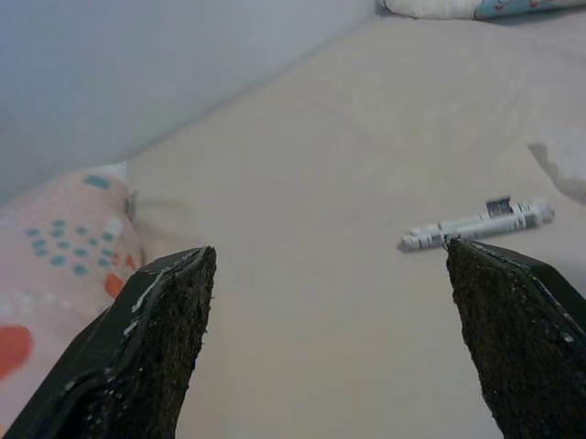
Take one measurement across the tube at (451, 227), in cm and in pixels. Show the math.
Real span ~ 15.2 cm
Opposite edges: (399, 240), (548, 205)
Span in the image = sqrt((548 - 399)**2 + (240 - 205)**2) = 153 px
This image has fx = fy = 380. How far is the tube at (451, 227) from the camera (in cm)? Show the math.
Distance = focal length * real span / span in the image = 380 * 15.2 / 153 = 37.8 cm
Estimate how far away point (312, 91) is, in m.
0.811
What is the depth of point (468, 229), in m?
0.387
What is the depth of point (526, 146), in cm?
45.6
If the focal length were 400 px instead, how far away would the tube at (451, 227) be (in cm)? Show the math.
Distance = focal length * real span / span in the image = 400 * 15.2 / 153 = 39.7 cm
